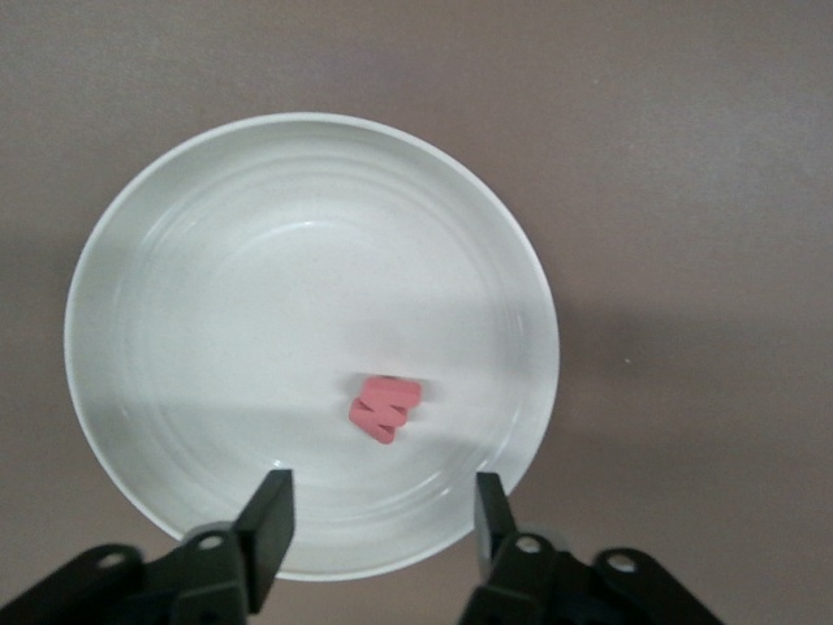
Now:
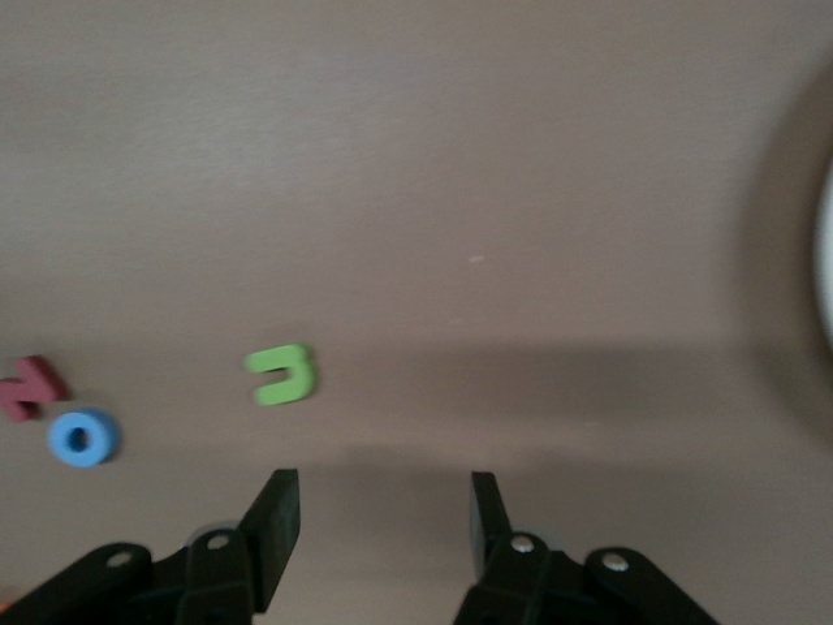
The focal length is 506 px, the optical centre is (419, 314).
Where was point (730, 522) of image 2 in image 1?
hidden
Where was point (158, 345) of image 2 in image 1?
out of view
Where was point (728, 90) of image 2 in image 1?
[45, 194]
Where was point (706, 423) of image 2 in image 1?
[56, 484]
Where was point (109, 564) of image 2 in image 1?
on the gripper
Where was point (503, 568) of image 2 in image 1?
on the gripper
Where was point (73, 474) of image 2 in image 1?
out of view
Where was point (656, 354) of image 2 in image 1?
[2, 422]
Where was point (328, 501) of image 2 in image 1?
out of view
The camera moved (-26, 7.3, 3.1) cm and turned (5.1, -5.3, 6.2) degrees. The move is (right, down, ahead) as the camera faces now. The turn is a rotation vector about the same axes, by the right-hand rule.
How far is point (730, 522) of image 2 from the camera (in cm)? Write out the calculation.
In image 1: hidden, so can't triangulate
Depth ~ 21.7 cm
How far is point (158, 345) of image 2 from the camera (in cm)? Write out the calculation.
In image 1: out of view, so can't triangulate
Depth ~ 21.6 cm
